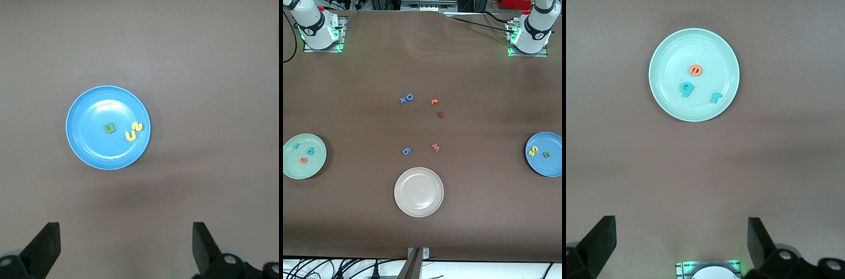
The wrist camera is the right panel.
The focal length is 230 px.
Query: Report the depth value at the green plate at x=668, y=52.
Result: 491 mm
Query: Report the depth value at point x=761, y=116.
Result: 546 mm
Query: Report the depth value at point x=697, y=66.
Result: 501 mm
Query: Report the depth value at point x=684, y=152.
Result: 568 mm
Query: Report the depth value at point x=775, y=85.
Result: 526 mm
